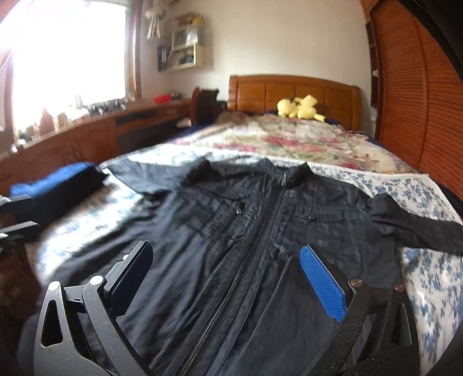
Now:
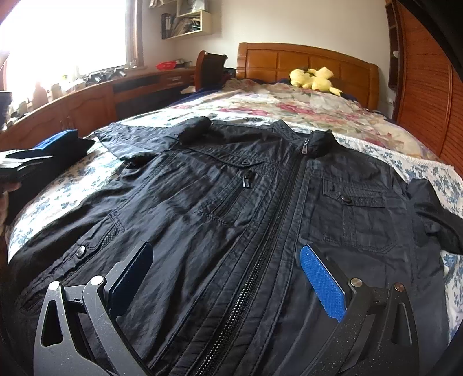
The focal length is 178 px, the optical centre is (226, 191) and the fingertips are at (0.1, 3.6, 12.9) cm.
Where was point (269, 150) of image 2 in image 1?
[256, 185]
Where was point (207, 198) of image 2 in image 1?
[213, 222]
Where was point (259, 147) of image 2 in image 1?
[248, 182]
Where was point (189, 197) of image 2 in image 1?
[201, 221]
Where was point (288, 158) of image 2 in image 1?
[270, 190]
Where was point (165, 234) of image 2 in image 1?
[189, 244]
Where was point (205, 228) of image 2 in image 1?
[214, 240]
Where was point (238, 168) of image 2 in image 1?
[233, 200]
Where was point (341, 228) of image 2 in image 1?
[305, 237]
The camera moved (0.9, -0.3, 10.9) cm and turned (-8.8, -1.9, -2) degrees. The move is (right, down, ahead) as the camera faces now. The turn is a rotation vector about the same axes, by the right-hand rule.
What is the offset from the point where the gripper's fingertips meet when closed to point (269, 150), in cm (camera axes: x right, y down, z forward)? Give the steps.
Same point in image 1: (256, 185)
Lens distortion: small
Without the rotation = (256, 185) rotated by (8.8, 1.9, 2) degrees = (263, 158)
Parallax in y = 158 - 150 = 8 px, too small to triangulate
Depth by eye ≈ 32.5 cm
Right of the camera ≈ 8.2 cm
Down from the camera ≈ -7.7 cm
From the fingertips = (right, down, depth) - fingertips = (8.2, -7.7, 32.5) - (0.1, 3.6, 12.9) = (8.1, -11.3, 19.6) cm
Would the fingertips close on that exact spot? no
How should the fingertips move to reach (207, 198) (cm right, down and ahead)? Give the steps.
Same point in image 1: (213, 222)
Lens distortion: small
Without the rotation = (213, 222) rotated by (8.8, 1.9, 2) degrees = (218, 194)
Parallax in x = 218 - 207 = 11 px
Pixels from centre = 218 - 226 = -8 px
Depth = (focal length × move right - pixels from centre × move ahead) / parallax = (178 × 0.9 - (-8) × 10.9) / 11 = (160.2 - (-87.2)) / 11 = 247.4 / 11 = 22.5 cm
Right of the camera = (x - centre x) × depth / focal length = (207 - 226) × 22.5 / 178 = -2.4 cm
Down from the camera = (y - centre y) × depth / focal length = (198 - 191) × 22.5 / 178 = 0.9 cm
From the fingertips = (right, down, depth) - fingertips = (-2.4, 0.9, 22.5) - (0.1, 3.6, 12.9) = (-2.5, -2.7, 9.6) cm
Would the fingertips close on that exact spot? no
